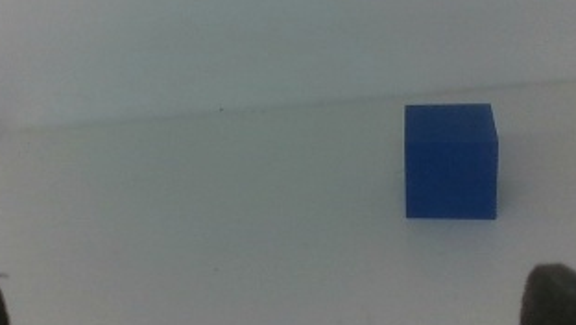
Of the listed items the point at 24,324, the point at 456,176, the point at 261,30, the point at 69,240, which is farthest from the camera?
the point at 261,30

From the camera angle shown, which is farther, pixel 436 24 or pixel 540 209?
pixel 436 24

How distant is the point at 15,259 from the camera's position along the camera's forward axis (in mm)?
499

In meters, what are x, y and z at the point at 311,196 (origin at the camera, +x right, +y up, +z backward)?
(0.015, -0.022, -0.536)

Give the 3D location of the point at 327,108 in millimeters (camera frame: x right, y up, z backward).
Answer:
(31, 43, -652)

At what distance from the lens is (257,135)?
620mm

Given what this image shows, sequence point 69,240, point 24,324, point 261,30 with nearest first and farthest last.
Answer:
point 24,324 → point 69,240 → point 261,30

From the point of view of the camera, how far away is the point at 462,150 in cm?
47.1

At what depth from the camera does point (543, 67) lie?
2.146 feet

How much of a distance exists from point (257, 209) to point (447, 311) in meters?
0.15

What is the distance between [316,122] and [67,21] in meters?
0.20

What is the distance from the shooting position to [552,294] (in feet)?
0.36

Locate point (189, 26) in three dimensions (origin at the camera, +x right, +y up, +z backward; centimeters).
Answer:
(-7.5, 10.4, -63.1)

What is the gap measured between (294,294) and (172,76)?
0.26 metres

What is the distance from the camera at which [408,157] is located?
0.48 meters

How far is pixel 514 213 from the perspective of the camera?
19.60 inches

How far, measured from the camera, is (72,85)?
2.133 ft

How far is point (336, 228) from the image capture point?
0.50 meters

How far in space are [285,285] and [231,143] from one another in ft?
0.60

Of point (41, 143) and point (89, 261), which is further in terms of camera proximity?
point (41, 143)

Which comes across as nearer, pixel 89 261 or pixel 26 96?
pixel 89 261

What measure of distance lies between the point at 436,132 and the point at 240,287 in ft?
0.47

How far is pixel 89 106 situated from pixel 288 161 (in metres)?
0.18
